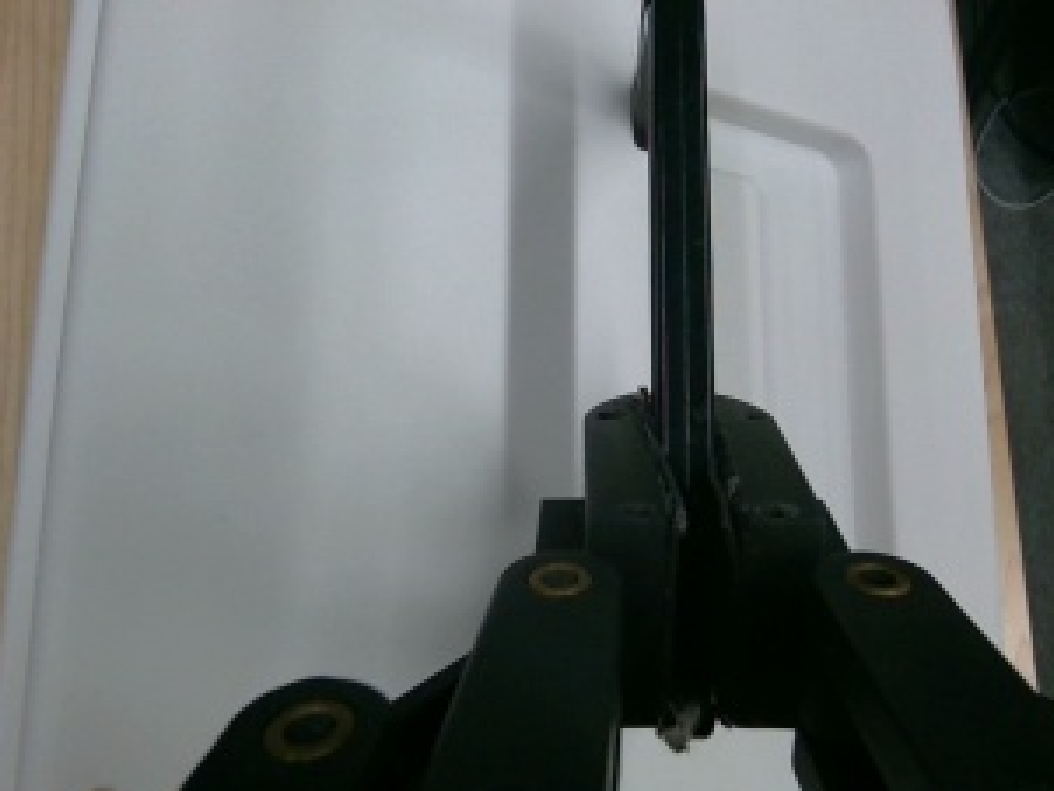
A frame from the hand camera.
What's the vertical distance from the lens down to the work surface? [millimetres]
Roughly 286 mm

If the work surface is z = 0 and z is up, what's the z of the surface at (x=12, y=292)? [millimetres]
Roughly 0 mm

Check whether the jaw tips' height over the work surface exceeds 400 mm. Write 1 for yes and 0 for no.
0

